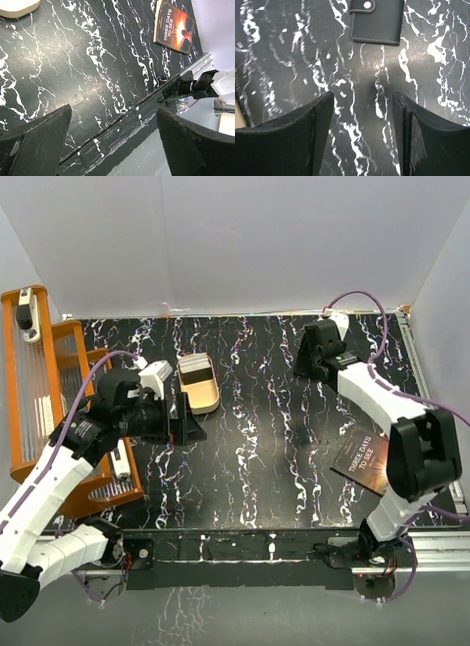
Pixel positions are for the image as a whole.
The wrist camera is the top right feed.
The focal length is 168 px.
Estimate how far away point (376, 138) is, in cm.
27.5
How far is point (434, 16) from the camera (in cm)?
25.4
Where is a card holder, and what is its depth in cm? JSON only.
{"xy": [377, 7], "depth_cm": 24.7}
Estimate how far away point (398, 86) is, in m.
0.266
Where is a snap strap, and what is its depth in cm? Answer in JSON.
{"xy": [361, 5], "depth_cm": 24.7}
